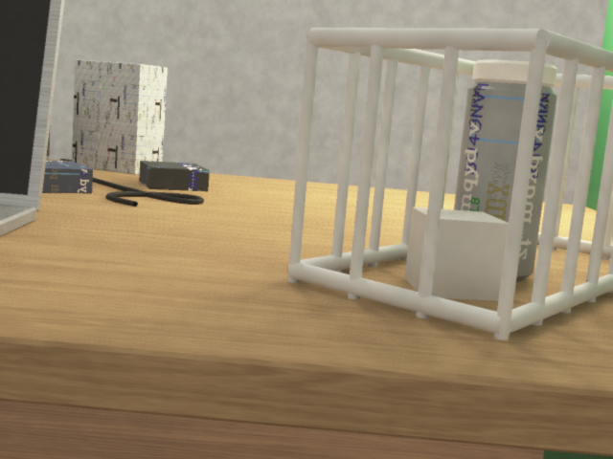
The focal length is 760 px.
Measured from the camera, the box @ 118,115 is 40.5 inches away.
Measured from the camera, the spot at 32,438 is 65.7 inches away.
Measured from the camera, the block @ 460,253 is 18.7 inches away.
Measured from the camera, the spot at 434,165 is 16.3 inches away.
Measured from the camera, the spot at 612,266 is 21.1 inches away.
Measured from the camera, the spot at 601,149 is 42.2 inches away.
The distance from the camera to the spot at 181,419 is 72.2 inches.
